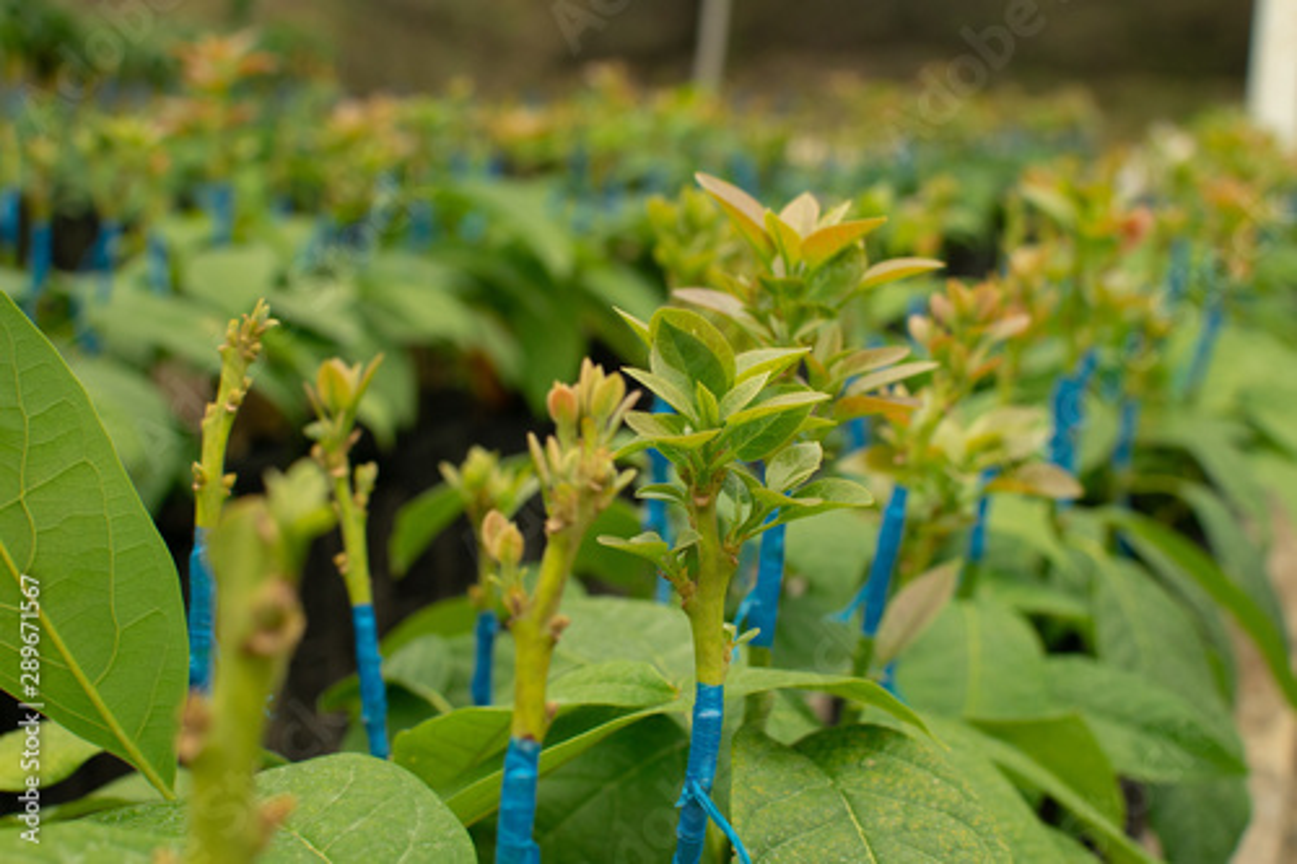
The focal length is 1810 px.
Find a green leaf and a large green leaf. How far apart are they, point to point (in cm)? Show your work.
Green leaf: pixel (312, 826), depth ≈ 42.2 cm
Large green leaf: pixel (857, 800), depth ≈ 46.6 cm
Difference in the image plane ≈ 13.2 cm
Depth difference = 46.6 - 42.2 = 4.4 cm
Total distance = √(difference in the image plane² + depth difference²) = √(13.2² + 4.4²) = 13.9 cm
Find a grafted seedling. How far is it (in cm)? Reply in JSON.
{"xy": [354, 522], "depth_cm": 47.3}
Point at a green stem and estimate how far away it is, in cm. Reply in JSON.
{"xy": [242, 688], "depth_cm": 31.9}
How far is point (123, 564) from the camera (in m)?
0.46
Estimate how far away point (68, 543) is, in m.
0.45
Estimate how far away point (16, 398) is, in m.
0.44
